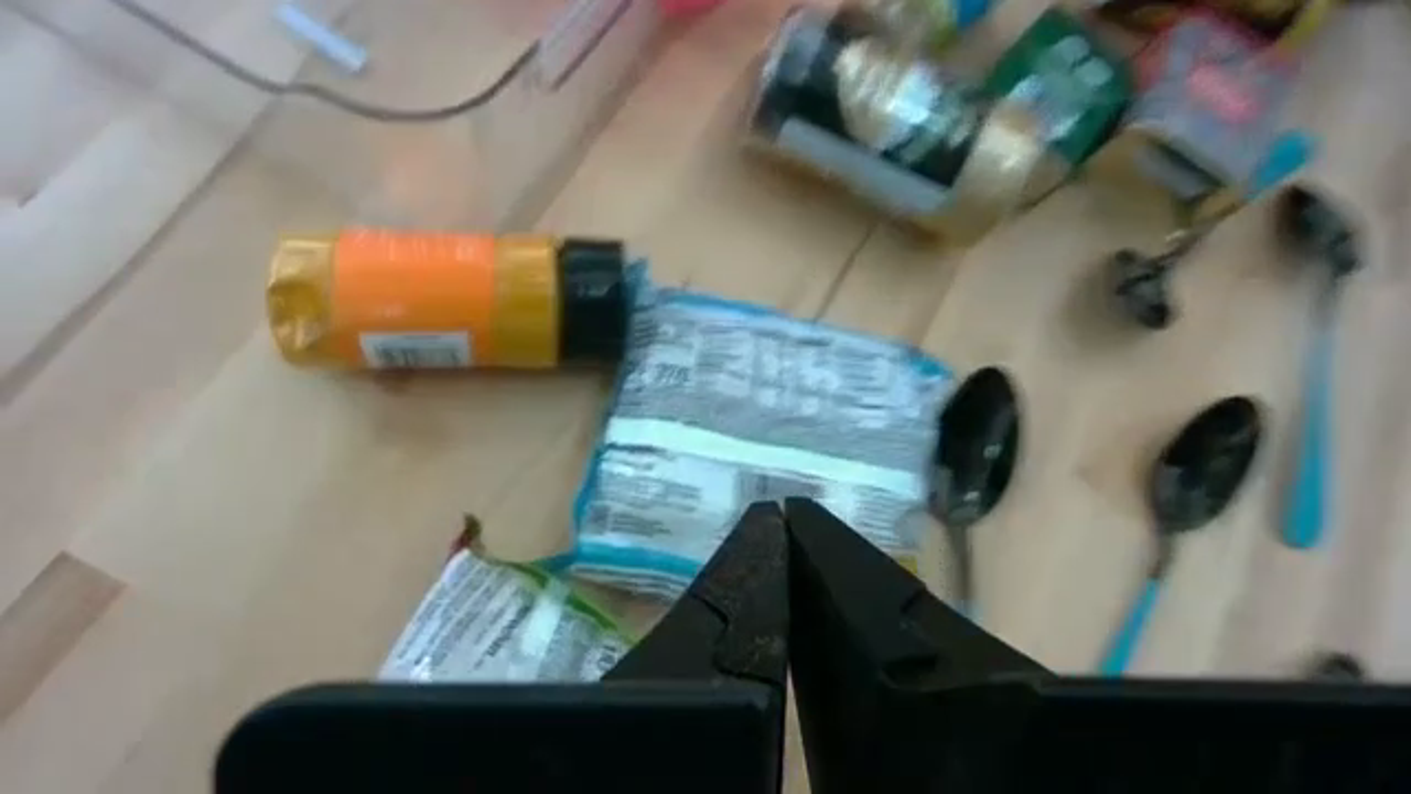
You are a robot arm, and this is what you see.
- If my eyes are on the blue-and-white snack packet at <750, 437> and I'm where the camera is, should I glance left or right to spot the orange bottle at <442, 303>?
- left
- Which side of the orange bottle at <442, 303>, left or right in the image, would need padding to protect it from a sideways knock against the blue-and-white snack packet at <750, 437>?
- right
